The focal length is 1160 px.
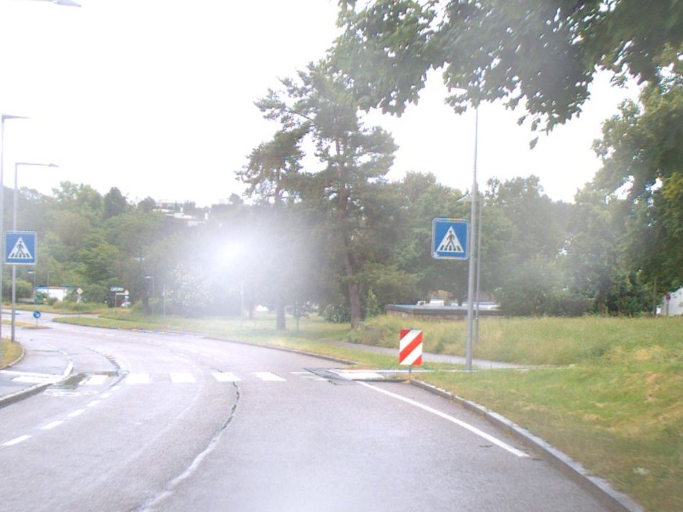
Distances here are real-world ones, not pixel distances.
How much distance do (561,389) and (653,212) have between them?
101ft

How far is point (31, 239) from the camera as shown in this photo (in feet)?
102

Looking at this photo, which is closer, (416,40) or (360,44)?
(416,40)

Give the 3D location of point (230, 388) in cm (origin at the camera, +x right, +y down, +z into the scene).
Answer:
(-216, 249, 2306)

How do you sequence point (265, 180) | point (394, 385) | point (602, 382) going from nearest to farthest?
point (602, 382), point (394, 385), point (265, 180)

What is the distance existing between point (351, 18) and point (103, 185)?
788 inches

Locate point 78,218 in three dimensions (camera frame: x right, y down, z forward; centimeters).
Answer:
(-688, -93, 3137)

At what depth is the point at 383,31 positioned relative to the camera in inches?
490

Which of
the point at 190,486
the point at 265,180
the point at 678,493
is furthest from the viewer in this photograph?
the point at 265,180

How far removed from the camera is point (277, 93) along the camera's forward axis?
7010 cm

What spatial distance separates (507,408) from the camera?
54.3 ft

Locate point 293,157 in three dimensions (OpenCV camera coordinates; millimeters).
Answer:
(-3193, -6441, 80651)

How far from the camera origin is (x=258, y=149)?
263ft

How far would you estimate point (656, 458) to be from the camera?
10.6 meters

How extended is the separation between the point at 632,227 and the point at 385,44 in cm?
3776

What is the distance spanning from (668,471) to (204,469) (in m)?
4.38

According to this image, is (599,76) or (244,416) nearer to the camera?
(599,76)

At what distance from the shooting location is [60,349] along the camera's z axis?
31201 millimetres

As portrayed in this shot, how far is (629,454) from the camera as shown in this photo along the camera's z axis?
1089cm

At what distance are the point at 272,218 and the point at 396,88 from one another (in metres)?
66.7

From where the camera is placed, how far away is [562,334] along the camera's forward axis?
35640 mm

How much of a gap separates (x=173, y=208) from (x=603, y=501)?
23.7m

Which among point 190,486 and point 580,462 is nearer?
point 190,486
